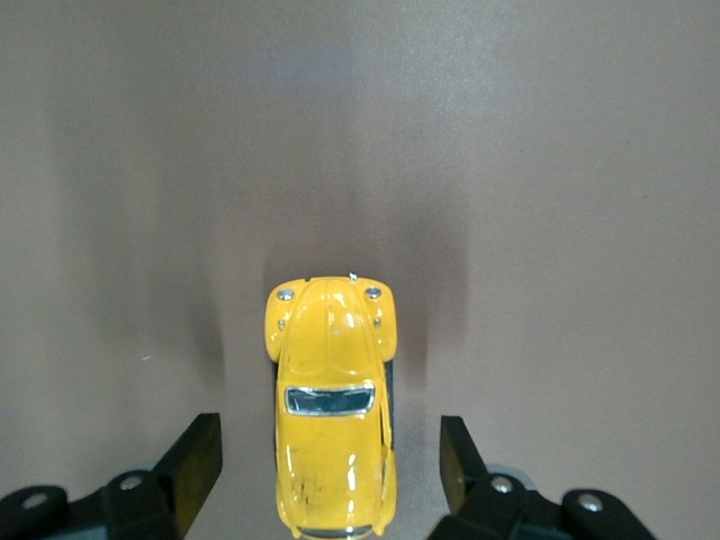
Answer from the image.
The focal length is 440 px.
Do the fingers need to come up or go down in the wrist cam's view to aim at the car at (332, 428)?
Answer: up
